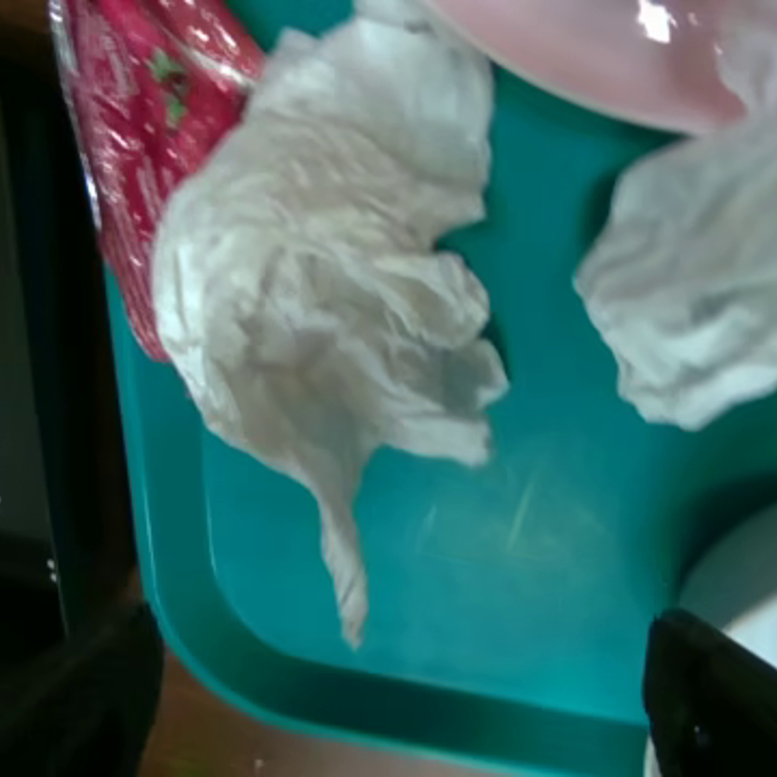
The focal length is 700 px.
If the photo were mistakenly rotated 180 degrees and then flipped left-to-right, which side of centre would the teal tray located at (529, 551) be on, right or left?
right
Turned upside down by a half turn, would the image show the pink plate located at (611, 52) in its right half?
no
